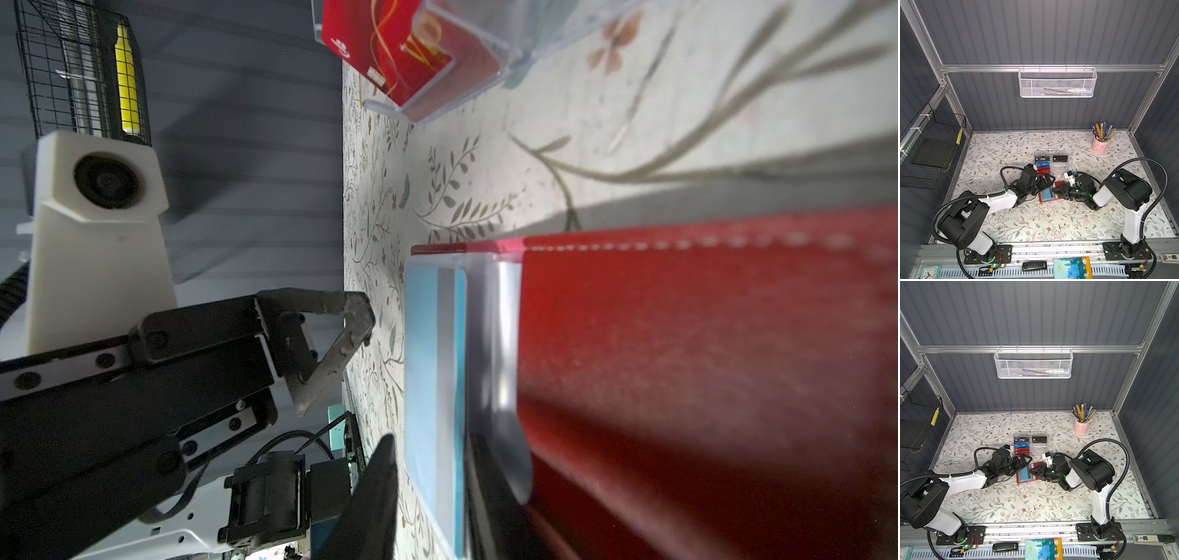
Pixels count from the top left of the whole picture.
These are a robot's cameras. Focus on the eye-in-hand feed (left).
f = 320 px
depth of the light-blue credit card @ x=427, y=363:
12 centimeters
